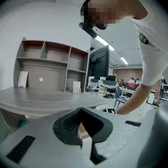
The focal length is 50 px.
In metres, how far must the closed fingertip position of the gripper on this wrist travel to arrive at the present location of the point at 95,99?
0.375

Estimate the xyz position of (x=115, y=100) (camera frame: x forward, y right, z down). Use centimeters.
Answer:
(258.9, 183.3, 94.3)

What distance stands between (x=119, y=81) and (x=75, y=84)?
7.879ft

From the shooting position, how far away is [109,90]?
3.004 m

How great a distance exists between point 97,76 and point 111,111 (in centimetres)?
95.2

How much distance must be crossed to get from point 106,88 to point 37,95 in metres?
3.287

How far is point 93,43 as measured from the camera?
7.178 ft

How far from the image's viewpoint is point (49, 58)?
49.7 centimetres

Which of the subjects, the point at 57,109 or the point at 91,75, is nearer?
the point at 57,109

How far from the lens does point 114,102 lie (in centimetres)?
224.9

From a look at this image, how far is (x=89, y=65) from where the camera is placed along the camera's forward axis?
4.418 ft

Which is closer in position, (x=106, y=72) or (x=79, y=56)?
(x=79, y=56)

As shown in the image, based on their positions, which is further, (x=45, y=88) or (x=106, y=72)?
(x=106, y=72)

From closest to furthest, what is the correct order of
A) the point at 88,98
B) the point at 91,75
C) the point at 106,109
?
1. the point at 106,109
2. the point at 88,98
3. the point at 91,75

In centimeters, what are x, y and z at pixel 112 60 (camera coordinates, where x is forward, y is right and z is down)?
(363.5, 242.0, -190.7)

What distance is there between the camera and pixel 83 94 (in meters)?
0.567

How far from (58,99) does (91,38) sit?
9.036 feet

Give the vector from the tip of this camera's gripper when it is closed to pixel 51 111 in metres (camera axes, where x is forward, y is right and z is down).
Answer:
(0.090, -0.163, 0.088)

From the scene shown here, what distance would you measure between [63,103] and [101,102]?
30.6cm

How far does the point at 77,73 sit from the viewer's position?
72.0 cm

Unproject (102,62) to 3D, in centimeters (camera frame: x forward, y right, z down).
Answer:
(97.8, 40.6, -45.5)

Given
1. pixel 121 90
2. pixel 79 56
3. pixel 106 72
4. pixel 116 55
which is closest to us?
pixel 79 56

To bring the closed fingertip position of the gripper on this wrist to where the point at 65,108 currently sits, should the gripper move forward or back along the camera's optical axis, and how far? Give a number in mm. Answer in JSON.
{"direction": "forward", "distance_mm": 142}

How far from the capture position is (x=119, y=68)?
428.3 cm

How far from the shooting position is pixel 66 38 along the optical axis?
538 mm

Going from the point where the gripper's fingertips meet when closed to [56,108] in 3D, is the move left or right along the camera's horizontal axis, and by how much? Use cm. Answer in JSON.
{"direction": "left", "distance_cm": 14.6}

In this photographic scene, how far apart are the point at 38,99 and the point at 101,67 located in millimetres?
1130
